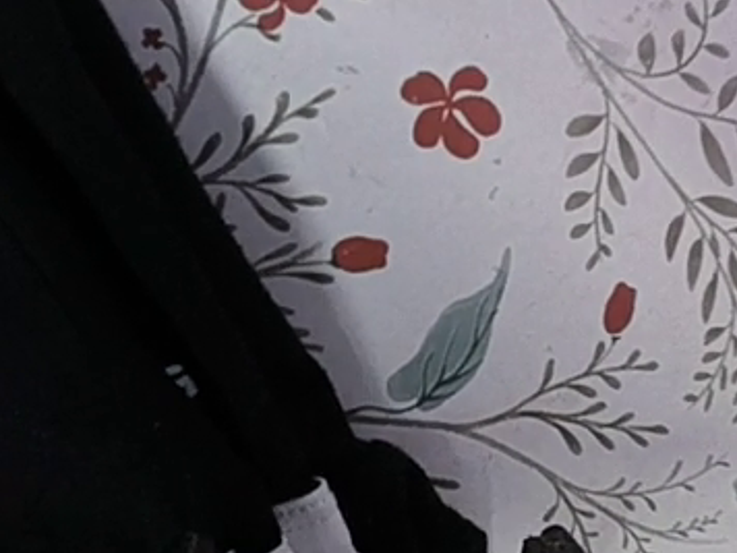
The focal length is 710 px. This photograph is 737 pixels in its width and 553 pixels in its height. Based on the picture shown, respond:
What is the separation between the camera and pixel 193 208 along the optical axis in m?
0.112

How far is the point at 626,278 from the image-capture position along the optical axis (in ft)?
0.409

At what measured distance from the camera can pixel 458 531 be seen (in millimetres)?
122

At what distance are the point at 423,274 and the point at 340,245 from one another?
0.015 m

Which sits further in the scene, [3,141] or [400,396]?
[400,396]

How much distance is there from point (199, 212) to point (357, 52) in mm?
37

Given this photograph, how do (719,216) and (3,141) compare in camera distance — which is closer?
(3,141)

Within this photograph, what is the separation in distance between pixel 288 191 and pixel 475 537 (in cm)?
7.1

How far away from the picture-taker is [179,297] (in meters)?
0.109

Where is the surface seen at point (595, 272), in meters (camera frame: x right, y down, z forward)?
(0.041, 0.000, 0.124)

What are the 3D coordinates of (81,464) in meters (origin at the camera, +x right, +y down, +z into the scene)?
(-0.048, 0.033, 0.111)

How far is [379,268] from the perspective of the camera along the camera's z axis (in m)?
0.121

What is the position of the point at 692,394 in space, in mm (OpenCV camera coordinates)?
(64, 25, 130)

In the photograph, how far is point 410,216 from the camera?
0.120 meters

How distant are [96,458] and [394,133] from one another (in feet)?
0.245

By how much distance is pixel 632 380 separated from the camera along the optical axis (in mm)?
128

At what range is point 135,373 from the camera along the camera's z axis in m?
0.110

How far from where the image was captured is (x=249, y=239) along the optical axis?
11.8 centimetres
